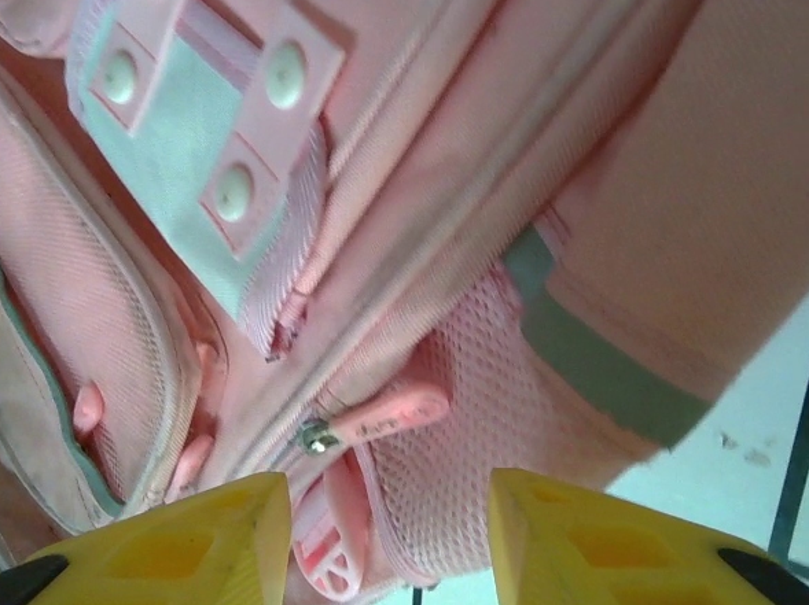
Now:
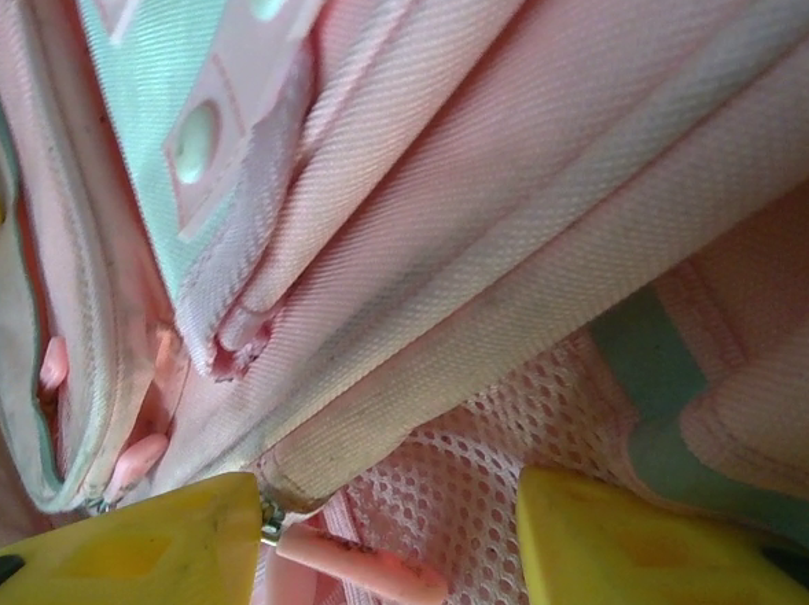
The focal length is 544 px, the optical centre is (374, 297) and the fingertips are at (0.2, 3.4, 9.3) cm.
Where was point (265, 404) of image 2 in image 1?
[317, 353]
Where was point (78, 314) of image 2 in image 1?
[137, 344]
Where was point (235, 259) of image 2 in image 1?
[293, 257]
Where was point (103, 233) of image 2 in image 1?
[147, 278]
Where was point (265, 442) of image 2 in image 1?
[322, 380]
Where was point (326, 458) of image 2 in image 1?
[367, 375]
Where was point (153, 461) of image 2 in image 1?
[203, 458]
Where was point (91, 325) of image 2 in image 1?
[153, 348]
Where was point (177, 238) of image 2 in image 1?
[231, 259]
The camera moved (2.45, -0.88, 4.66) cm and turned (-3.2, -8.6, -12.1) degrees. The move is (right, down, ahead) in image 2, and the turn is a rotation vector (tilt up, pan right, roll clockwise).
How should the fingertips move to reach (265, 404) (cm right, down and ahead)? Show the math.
Same point in image 1: (317, 353)
Lens distortion: small
With the camera's turn undone = (317, 353) rotated by (3.2, 8.6, 12.1) degrees = (391, 318)
Shift in x = 391 - 265 = 126 px
Pixels from centre = 391 - 374 = 17 px
Depth = (focal length · move right - pixels from centre · move ahead) / shift = (544 · 2.45 - 17 · 4.66) / 126 = (1332.8 - 79.22) / 126 = 1253.58 / 126 = 9.9 cm
Right of the camera = (x - centre x) · depth / focal length = (265 - 374) · 9.9 / 544 = -2.0 cm
Down from the camera = (y - centre y) · depth / focal length = (404 - 297) · 9.9 / 544 = 1.9 cm
From the fingertips = (right, down, depth) - fingertips = (-2.0, 1.9, 9.9) - (0.2, 3.4, 9.3) = (-2.2, -1.5, 0.6) cm
Between the fingers? maybe
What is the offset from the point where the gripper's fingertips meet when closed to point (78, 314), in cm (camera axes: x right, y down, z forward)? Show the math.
Same point in image 1: (137, 344)
Lens distortion: small
With the camera's turn undone = (137, 344) rotated by (3.2, 8.6, 12.1) degrees = (227, 272)
Shift in x = 227 - 78 = 149 px
Pixels from centre = 227 - 374 = -147 px
Depth = (focal length · move right - pixels from centre · move ahead) / shift = (544 · 2.45 - (-147) · 4.66) / 149 = (1332.8 - (-685.02)) / 149 = 2017.82 / 149 = 13.5 cm
Right of the camera = (x - centre x) · depth / focal length = (78 - 374) · 13.5 / 544 = -7.3 cm
Down from the camera = (y - centre y) · depth / focal length = (314 - 297) · 13.5 / 544 = 0.4 cm
From the fingertips = (right, down, depth) - fingertips = (-7.3, 0.4, 13.5) - (0.2, 3.4, 9.3) = (-7.5, -3.0, 4.2) cm
Between the fingers? no
